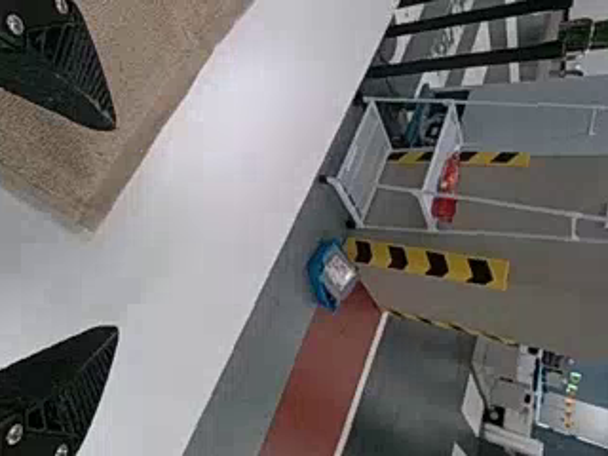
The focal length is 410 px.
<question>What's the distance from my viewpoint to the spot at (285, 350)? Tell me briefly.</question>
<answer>The camera is 1.92 m from the spot at (285, 350).</answer>
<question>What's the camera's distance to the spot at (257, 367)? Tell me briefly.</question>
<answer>1.75 m or so.</answer>
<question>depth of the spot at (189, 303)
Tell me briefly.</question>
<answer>Somewhere near 0.31 m.</answer>
